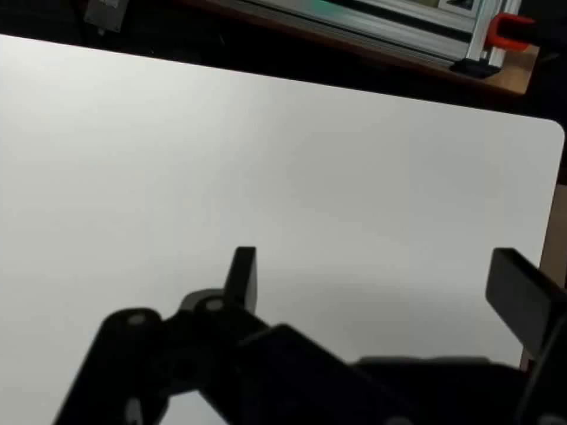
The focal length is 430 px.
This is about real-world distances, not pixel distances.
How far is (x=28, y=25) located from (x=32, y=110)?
38.74 inches

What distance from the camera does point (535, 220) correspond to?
0.464m

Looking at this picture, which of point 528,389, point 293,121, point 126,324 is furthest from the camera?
point 293,121

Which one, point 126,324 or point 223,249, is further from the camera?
point 223,249

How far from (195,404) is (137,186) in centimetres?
24.5

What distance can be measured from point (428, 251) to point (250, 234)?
0.193m

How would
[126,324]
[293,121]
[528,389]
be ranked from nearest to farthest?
1. [528,389]
2. [126,324]
3. [293,121]

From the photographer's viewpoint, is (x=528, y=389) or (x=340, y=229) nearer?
(x=528, y=389)

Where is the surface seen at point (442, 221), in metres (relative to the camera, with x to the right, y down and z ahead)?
(0.171, 0.010, 0.463)

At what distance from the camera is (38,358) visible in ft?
1.545

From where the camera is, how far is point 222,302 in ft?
0.384

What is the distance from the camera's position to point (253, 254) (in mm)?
148

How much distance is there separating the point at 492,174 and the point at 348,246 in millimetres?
171

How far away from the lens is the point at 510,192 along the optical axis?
461 mm

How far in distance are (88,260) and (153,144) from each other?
14.2 centimetres

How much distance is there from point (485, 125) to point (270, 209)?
0.244m

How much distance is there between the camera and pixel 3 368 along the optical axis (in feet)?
1.546

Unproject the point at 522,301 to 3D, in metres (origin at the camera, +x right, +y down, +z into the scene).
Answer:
(0.075, 0.028, 0.135)

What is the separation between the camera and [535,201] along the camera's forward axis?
462 mm

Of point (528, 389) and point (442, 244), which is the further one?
point (442, 244)

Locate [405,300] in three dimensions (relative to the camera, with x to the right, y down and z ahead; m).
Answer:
(0.133, 0.096, 0.471)

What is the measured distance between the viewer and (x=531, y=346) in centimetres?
13.0

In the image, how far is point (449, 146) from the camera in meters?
0.457
